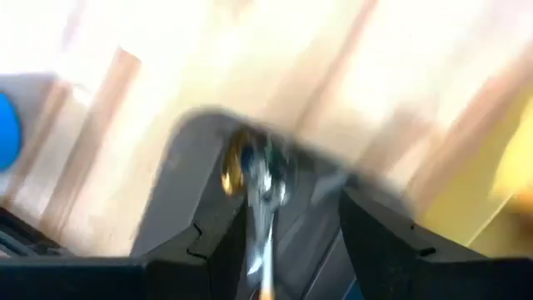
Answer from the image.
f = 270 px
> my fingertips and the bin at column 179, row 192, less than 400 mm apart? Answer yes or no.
Yes.
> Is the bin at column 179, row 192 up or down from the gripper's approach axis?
Down.
